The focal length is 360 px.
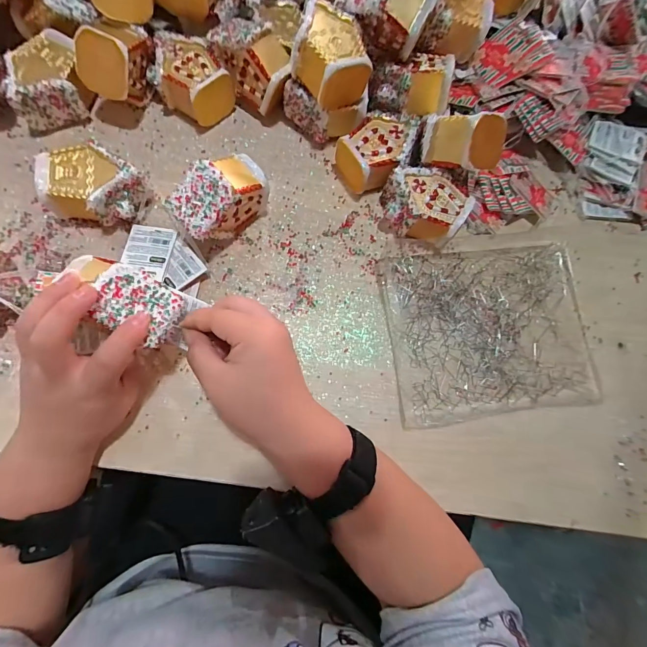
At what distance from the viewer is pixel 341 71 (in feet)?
1.024

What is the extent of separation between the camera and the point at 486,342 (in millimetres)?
359

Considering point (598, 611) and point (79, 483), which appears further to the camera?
point (598, 611)

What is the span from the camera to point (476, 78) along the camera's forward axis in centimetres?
38.4

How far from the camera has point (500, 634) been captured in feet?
0.788

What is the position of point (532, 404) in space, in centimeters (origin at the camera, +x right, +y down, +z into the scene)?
(20.6, 8.0, 35.4)

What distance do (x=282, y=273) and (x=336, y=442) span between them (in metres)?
0.176

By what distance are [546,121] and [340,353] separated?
0.321 m

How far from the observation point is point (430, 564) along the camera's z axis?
26.0 cm

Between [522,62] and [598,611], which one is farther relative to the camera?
[598,611]

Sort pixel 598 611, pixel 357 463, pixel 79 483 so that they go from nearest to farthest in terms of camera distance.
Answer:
pixel 357 463, pixel 79 483, pixel 598 611

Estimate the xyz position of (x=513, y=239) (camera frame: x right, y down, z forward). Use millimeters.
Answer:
(206, -91, 387)

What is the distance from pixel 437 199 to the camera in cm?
34.5

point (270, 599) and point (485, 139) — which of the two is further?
point (485, 139)

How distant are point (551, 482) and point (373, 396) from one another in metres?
0.192

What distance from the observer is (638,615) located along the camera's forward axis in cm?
100.1

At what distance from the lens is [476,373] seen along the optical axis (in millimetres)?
353

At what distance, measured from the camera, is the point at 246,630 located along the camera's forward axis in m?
0.254

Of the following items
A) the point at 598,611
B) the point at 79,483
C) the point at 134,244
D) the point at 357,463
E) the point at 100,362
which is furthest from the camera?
the point at 598,611

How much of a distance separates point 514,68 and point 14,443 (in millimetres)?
565

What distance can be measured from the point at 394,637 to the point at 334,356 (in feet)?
0.723

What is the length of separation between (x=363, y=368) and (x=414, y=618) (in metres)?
0.192

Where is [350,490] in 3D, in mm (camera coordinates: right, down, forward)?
(19, 120, 257)
